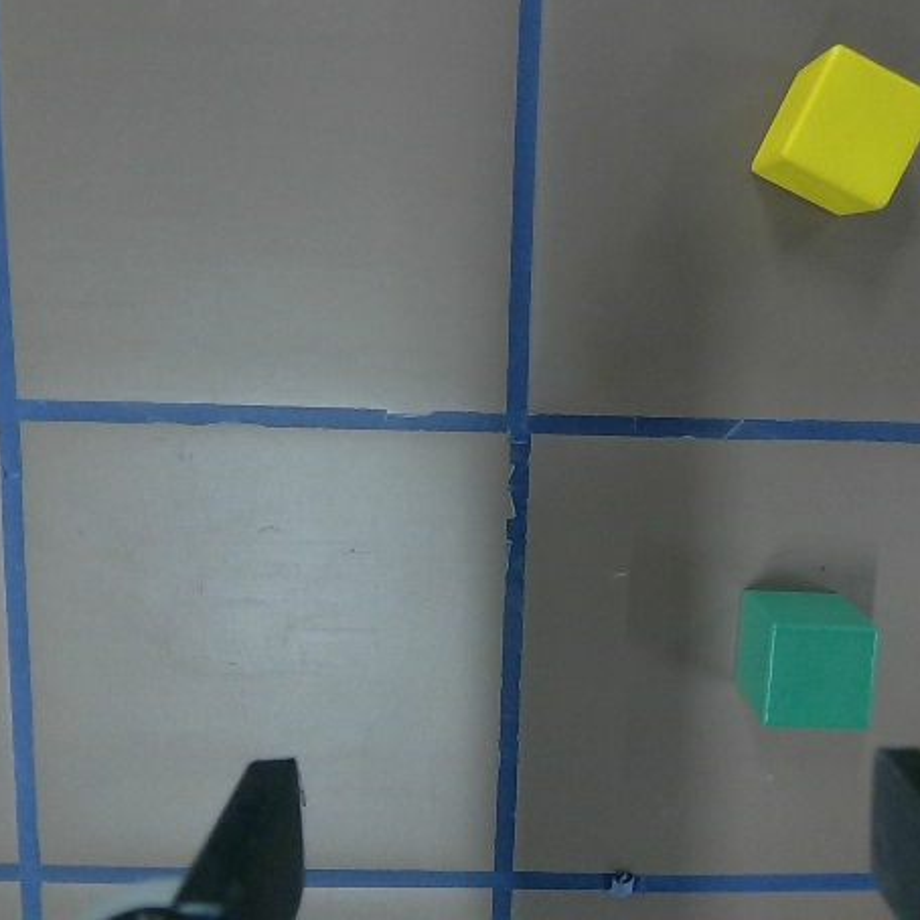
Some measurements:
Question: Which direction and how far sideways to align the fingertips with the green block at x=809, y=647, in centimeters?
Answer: The TCP must translate sideways to align with the green block at x=809, y=647, by 12.1 cm right.

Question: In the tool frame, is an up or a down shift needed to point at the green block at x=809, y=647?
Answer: In the gripper's frame, pointing straight at the green block at x=809, y=647 requires the gripper to move down.

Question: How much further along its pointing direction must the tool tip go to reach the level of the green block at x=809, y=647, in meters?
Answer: The green block at x=809, y=647 lies ahead of the gripper tips, along the gripper axis, by 0.254 m.

